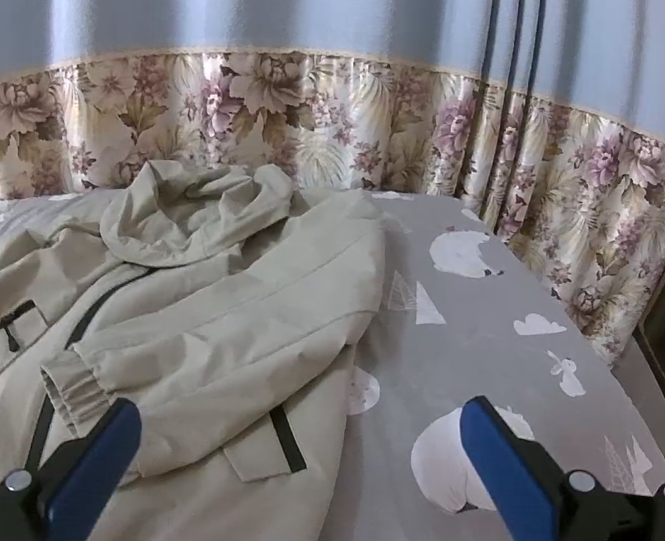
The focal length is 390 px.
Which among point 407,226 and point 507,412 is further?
point 407,226

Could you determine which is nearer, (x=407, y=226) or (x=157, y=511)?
(x=157, y=511)

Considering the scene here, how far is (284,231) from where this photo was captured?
1.529 ft

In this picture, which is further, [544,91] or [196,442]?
[544,91]

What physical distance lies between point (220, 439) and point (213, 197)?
0.385 meters

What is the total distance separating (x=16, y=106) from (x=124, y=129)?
25.5cm

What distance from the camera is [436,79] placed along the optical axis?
68.8 centimetres

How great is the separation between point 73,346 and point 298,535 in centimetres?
20.0

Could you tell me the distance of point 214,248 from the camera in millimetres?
412

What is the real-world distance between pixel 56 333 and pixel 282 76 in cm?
59.1

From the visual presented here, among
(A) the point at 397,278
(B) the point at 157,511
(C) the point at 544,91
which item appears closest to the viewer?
(B) the point at 157,511

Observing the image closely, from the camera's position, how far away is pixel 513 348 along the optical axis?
36.9 centimetres

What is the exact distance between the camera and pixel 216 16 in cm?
53.2

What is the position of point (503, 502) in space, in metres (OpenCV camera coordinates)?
(0.045, 0.057, 0.078)

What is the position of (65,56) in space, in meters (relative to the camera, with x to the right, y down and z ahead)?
(-0.450, -0.382, 0.479)

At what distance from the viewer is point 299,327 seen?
0.288 m

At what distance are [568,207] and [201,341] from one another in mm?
829

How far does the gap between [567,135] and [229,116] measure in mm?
737

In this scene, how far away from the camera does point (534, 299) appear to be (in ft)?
1.487

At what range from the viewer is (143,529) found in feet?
0.559

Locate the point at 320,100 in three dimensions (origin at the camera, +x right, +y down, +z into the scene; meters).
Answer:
(-0.017, -0.317, 0.676)

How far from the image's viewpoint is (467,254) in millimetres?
531

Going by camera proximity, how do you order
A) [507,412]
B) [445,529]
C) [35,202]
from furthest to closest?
1. [35,202]
2. [507,412]
3. [445,529]
